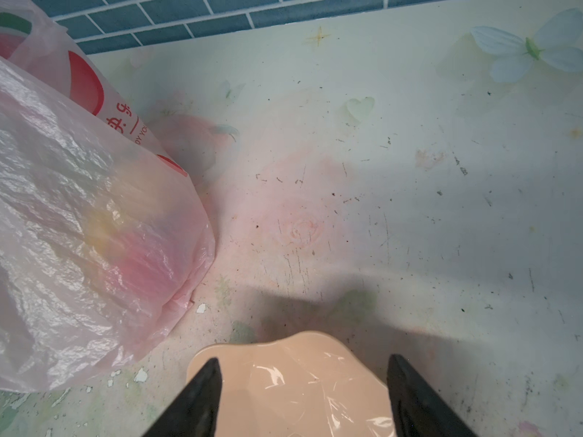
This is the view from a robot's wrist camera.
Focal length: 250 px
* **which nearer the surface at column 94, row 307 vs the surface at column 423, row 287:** The surface at column 94, row 307
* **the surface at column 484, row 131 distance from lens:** 26 centimetres
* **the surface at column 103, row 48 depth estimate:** 55 centimetres
